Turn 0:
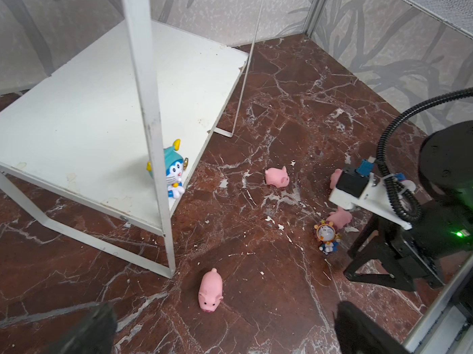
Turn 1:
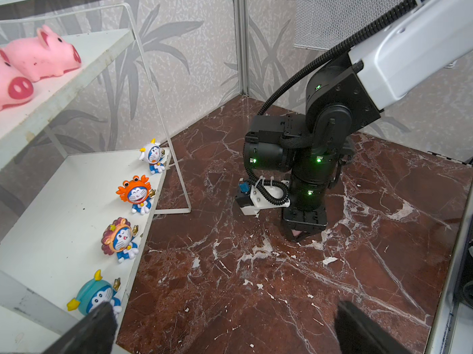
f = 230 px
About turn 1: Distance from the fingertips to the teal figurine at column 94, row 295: 0.160 metres.
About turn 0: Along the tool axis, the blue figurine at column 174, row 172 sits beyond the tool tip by 0.103 metres.
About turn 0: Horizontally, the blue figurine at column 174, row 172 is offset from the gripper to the left.
